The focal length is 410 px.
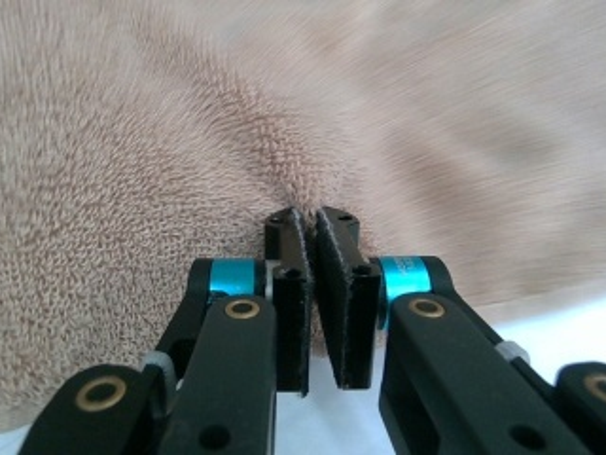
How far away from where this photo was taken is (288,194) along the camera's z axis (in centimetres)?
13.9

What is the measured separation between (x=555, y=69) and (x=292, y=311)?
6.42 inches

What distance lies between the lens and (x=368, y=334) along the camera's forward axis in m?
0.085

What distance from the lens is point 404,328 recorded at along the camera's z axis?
69 mm

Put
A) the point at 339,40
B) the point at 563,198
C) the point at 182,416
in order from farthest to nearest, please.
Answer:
the point at 339,40 > the point at 563,198 > the point at 182,416

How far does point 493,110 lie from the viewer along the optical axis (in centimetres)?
16.8

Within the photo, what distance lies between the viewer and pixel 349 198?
14.0 centimetres

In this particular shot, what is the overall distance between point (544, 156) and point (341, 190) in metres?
0.079

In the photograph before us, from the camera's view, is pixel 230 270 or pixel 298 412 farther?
pixel 298 412

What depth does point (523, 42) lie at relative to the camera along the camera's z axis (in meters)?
0.183

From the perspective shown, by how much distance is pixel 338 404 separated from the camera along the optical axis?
0.363 feet

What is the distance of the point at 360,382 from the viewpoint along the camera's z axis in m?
0.087

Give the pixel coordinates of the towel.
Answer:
(55, 190)

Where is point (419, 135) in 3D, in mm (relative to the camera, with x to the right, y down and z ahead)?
(44, -35, 163)

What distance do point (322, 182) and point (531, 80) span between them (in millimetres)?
102

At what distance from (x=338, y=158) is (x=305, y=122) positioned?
0.020 m

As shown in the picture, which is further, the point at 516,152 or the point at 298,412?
the point at 516,152

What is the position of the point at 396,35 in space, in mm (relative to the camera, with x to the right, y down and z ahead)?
(41, -84, 185)
